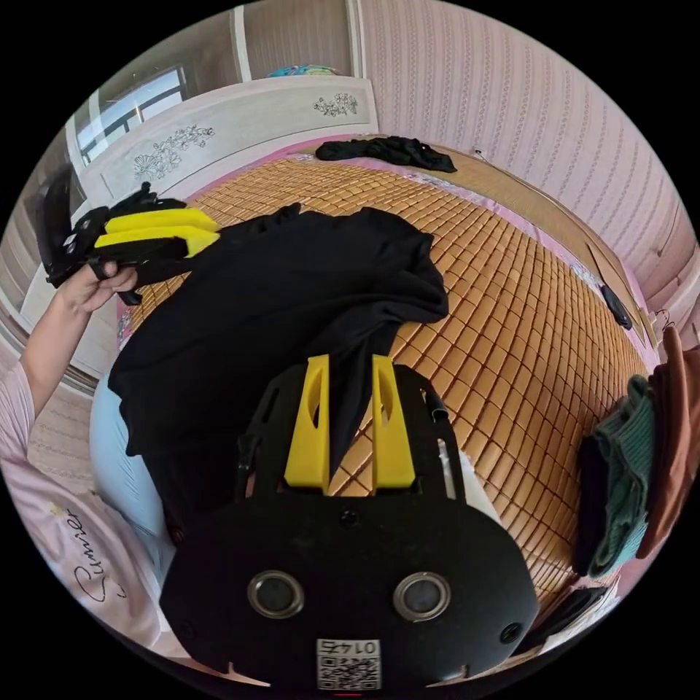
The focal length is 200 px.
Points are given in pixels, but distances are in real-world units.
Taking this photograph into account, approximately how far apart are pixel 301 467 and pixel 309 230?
1.311 feet

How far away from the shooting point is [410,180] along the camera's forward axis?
0.484m

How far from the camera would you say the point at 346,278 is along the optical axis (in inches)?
11.53

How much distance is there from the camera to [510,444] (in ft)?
0.618

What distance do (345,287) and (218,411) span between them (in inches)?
9.31

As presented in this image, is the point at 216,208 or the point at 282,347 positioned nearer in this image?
the point at 282,347

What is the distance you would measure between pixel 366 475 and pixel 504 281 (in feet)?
1.245

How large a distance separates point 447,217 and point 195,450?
2.054 ft

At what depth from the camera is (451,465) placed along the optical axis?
0.061m

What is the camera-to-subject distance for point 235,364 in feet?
0.772

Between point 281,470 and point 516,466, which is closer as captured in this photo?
point 281,470

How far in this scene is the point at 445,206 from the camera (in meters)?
0.405

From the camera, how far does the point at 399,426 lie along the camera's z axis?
74 mm

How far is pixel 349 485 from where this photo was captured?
7.34 inches

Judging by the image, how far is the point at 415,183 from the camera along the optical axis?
0.474 m

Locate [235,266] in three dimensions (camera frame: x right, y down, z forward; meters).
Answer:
(-0.206, -0.161, 0.307)

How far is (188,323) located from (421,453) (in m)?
0.362

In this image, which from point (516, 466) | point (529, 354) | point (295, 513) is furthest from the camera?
point (529, 354)

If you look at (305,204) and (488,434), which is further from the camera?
(305,204)

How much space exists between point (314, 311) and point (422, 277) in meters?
0.167

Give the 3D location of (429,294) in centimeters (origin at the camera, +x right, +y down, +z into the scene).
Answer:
(10.6, -8.5, 26.0)

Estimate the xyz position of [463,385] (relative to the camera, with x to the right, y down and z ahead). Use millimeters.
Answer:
(134, 33, 223)

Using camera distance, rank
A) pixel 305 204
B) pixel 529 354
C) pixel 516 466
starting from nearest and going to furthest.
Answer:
pixel 516 466, pixel 529 354, pixel 305 204
